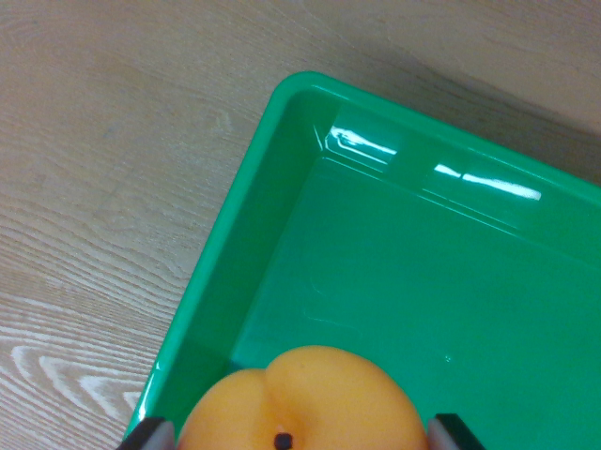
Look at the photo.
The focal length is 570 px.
spatial distance the surface at (59, 225) to the surface at (530, 20)	44.3 cm
the surface at (289, 412)/the surface at (526, 234) closer to camera	The surface at (289, 412)
camera range to the surface at (38, 67)	51.7 cm
